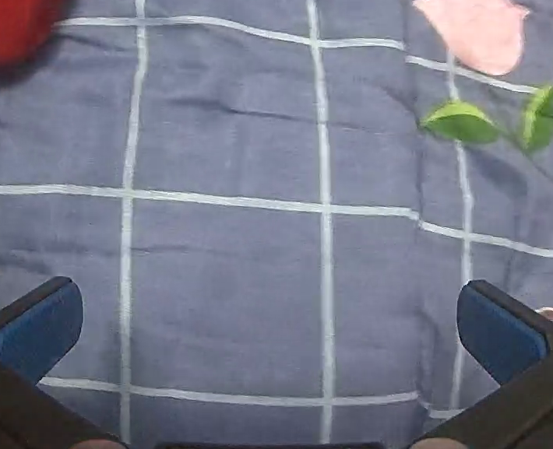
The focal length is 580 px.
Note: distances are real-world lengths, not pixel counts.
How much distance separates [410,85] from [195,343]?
0.128 metres

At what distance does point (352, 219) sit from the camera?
213 mm

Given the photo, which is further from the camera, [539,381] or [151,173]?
[151,173]

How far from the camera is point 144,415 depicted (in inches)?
7.83

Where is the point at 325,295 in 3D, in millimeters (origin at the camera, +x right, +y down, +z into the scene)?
(17, 26, 209)

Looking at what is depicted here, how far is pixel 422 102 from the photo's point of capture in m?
0.221

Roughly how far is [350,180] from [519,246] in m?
0.075

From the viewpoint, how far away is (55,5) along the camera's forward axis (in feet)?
0.648

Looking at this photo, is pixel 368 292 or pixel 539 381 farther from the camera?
pixel 368 292

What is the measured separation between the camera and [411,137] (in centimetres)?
22.0

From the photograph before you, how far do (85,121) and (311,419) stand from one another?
0.138 meters

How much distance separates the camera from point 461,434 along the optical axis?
0.208 feet

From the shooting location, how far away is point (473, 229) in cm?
21.9

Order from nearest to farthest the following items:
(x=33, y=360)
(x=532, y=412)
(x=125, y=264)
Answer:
(x=532, y=412), (x=33, y=360), (x=125, y=264)

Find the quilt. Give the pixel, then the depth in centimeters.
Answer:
(263, 93), 21.5 centimeters

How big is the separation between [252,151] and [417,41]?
8.2cm

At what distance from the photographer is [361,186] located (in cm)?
21.5

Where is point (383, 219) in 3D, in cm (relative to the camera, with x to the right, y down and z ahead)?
(4.0, -0.1, 21.5)
